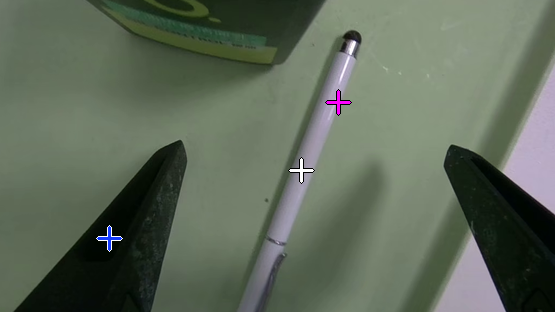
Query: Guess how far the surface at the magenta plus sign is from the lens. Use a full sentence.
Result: Seen from the camera, the surface at the magenta plus sign lies at a depth of 5.8 in.
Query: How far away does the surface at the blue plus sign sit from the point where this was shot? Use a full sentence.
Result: The distance from the camera to the surface at the blue plus sign is 3.2 in.
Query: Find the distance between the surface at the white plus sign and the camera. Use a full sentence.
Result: The distance from the camera to the surface at the white plus sign is 5.8 in.
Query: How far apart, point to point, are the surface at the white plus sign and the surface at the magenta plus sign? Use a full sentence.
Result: The straight-line distance between the surface at the white plus sign and the surface at the magenta plus sign is 1.3 in.
